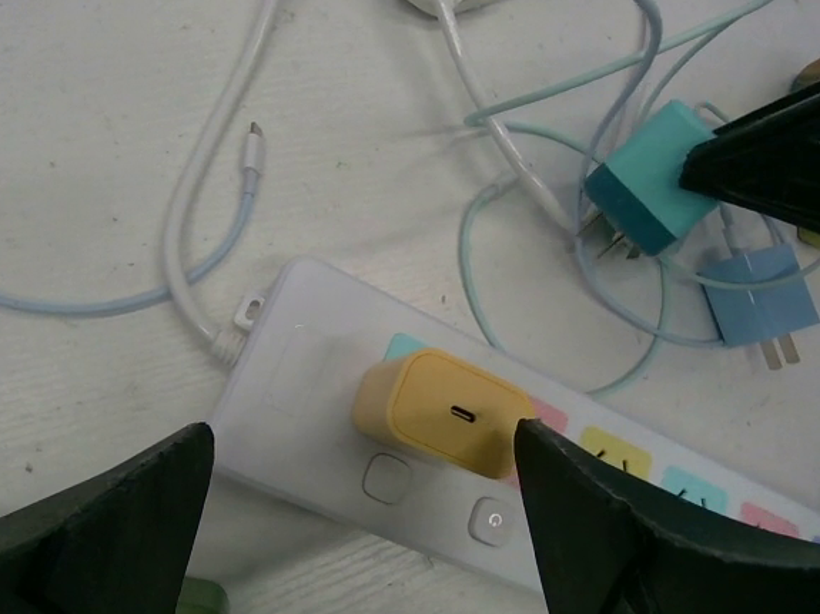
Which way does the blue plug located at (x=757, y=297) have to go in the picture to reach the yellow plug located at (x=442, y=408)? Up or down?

down

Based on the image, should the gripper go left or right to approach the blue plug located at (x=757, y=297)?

right

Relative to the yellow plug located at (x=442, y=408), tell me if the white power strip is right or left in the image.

left

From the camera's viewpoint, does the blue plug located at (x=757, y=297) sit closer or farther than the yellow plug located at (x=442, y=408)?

farther

